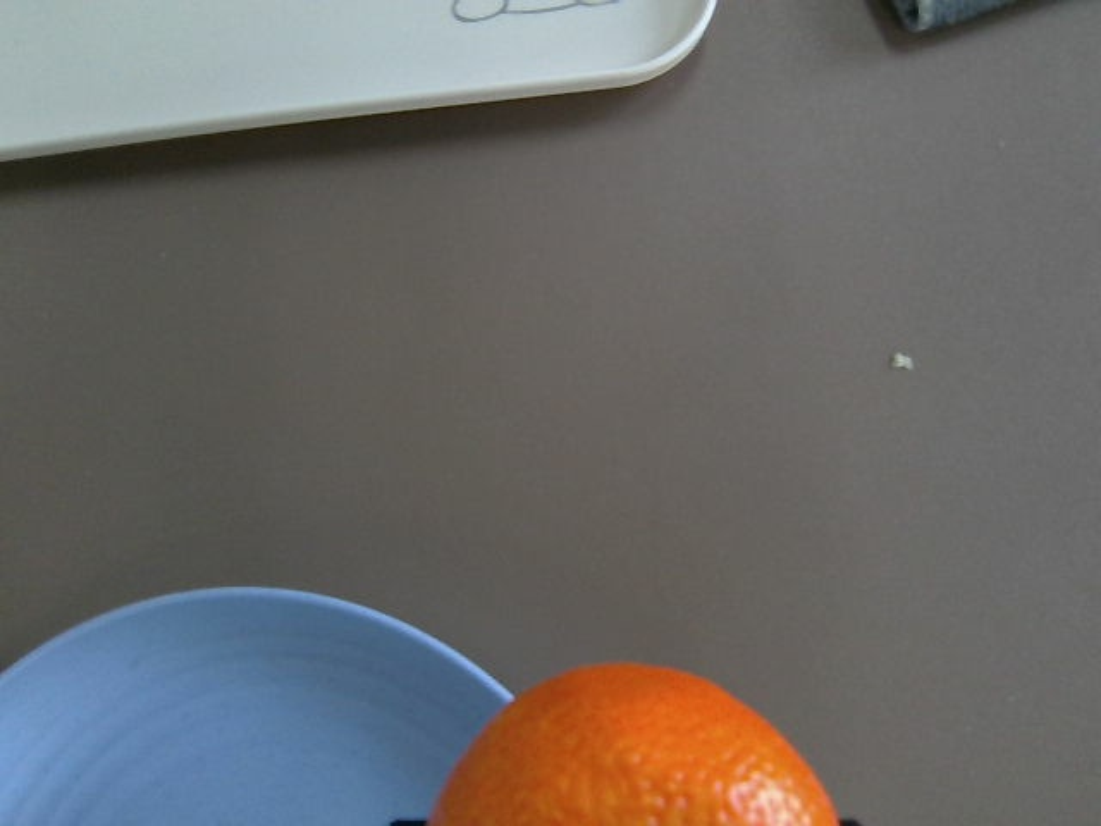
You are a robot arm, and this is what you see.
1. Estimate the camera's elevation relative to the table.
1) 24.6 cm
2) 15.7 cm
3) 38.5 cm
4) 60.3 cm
1)
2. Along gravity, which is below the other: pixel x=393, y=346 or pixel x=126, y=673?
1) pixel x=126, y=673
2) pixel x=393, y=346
2)
